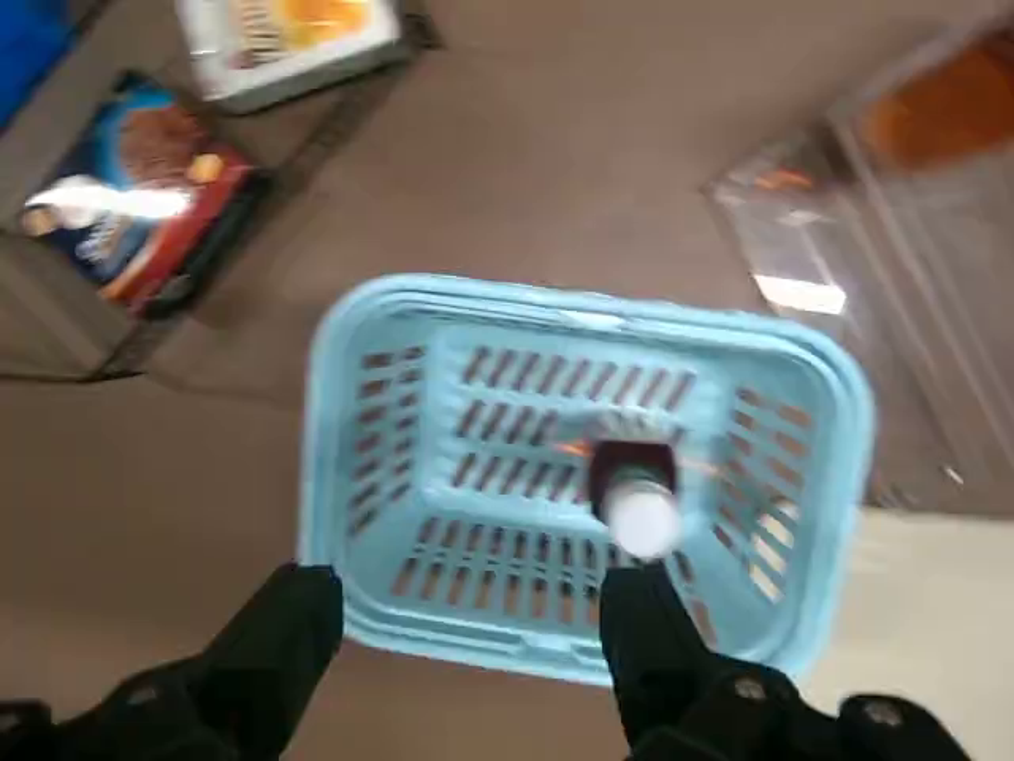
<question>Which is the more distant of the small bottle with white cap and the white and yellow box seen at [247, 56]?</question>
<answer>The white and yellow box</answer>
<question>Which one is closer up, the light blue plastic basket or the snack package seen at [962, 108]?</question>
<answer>The snack package</answer>
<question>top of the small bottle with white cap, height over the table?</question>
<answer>Approx. 20.4 cm</answer>
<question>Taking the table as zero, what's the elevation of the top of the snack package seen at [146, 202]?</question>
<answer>Approx. 6.2 cm</answer>
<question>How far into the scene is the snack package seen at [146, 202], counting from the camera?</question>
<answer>Approx. 47.7 cm</answer>
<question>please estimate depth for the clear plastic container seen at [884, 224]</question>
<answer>Approx. 48.9 cm</answer>
